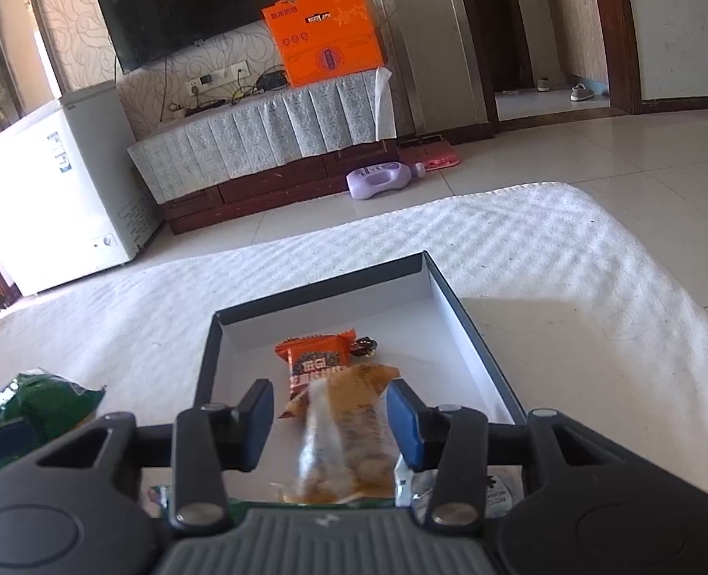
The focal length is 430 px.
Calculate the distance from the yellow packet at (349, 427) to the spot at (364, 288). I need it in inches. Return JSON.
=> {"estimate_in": 6.1}
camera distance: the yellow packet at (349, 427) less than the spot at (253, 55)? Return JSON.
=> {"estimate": true}
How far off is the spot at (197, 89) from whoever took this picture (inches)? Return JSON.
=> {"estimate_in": 77.8}
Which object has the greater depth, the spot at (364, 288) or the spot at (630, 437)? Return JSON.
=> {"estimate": "spot at (364, 288)"}
